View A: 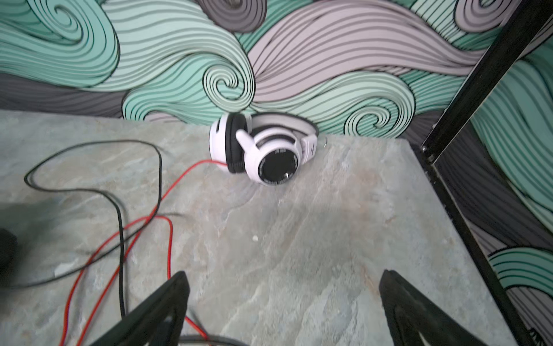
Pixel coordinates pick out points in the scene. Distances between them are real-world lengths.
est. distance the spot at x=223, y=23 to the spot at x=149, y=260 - 37.7 cm
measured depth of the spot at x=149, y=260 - 26.2 cm
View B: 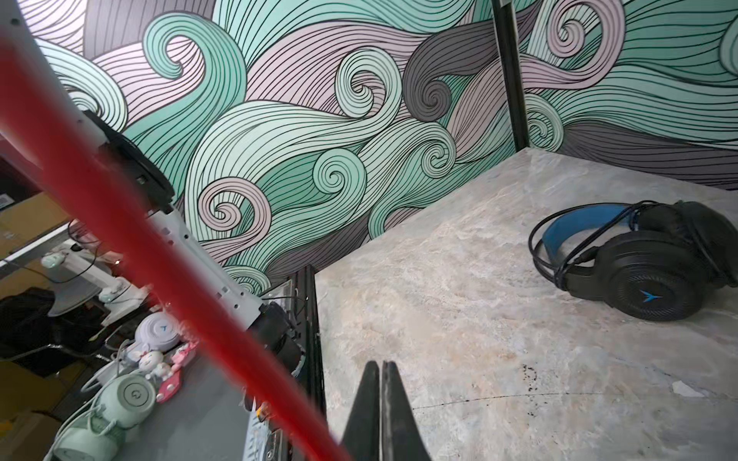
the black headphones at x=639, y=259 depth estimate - 28.7 cm
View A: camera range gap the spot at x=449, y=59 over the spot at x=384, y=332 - 27.0 cm
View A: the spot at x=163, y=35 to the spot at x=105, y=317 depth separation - 14.7 cm
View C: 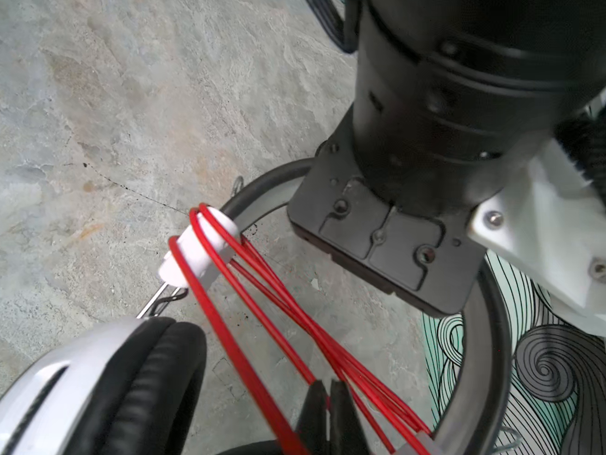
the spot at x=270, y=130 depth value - 49.7 cm
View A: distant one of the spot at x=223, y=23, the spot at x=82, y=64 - the spot at x=82, y=64
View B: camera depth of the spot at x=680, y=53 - 40.5 cm
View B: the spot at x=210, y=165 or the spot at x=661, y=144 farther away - the spot at x=210, y=165
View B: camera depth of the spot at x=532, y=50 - 63.8 cm
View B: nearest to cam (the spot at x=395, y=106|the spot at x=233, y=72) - the spot at x=233, y=72
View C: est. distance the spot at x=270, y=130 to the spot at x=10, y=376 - 39.1 cm
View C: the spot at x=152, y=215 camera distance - 37.6 cm
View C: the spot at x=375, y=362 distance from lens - 57.9 cm
